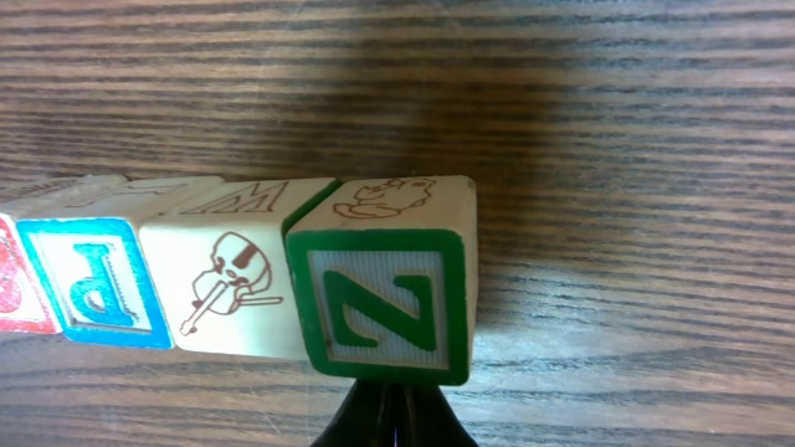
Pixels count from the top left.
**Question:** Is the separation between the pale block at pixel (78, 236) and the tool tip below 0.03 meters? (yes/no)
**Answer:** no

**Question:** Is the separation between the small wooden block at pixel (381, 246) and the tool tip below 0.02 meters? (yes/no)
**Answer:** no

